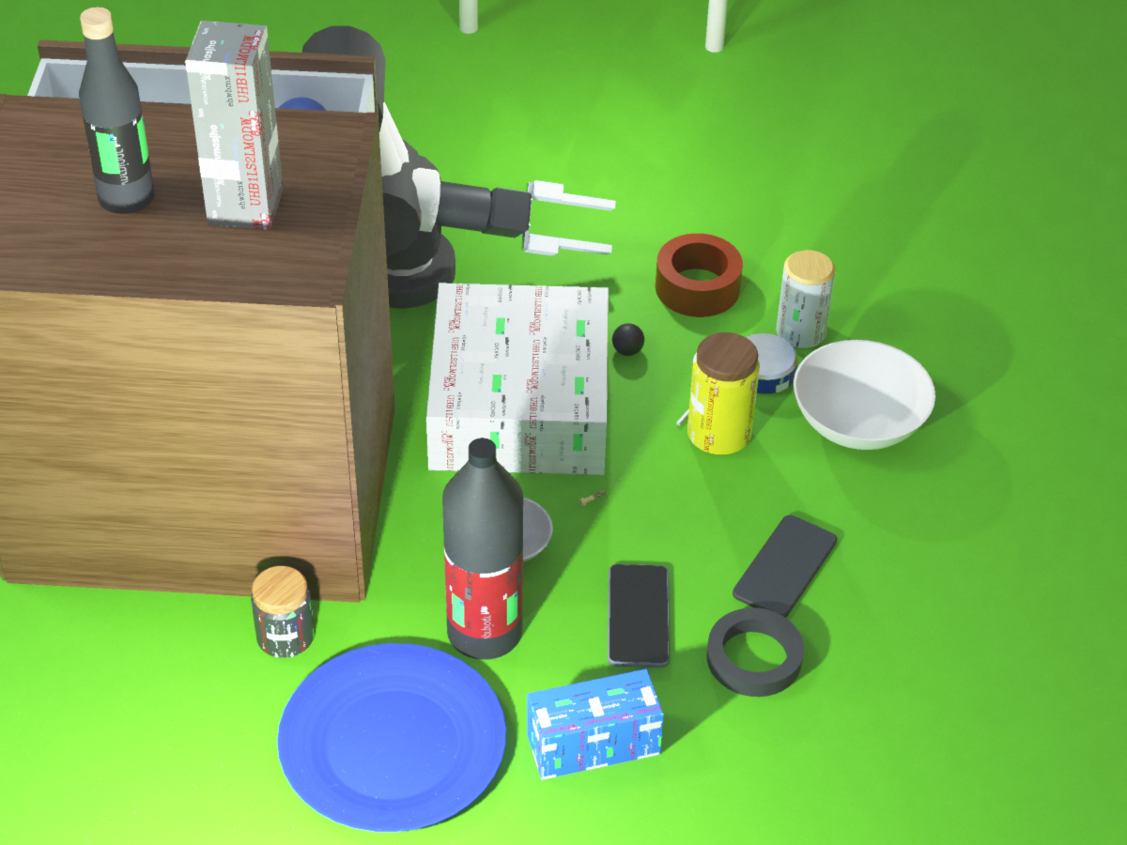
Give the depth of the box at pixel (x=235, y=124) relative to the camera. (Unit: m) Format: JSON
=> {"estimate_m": 2.12}
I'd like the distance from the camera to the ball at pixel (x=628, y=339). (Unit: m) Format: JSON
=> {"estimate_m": 2.75}
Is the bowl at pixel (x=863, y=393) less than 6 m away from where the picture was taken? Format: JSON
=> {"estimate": true}
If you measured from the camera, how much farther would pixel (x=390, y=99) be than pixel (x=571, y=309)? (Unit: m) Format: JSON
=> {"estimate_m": 0.44}
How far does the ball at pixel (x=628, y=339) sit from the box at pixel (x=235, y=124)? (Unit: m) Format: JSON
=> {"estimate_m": 0.78}
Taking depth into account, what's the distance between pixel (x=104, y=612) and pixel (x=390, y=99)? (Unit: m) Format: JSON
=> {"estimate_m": 1.01}
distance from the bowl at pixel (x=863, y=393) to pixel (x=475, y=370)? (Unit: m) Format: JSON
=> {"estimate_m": 0.51}
